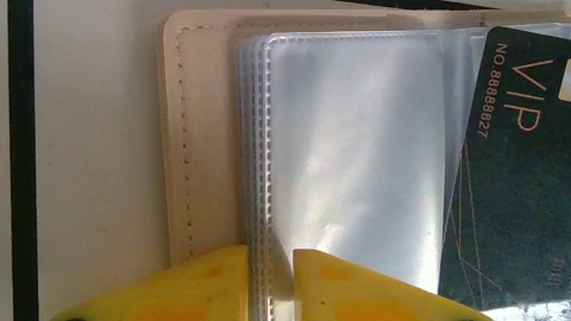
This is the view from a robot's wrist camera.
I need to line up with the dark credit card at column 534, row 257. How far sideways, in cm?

Estimate: 7.0 centimetres right.

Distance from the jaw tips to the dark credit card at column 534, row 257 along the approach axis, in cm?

Roughly 2.3 centimetres.

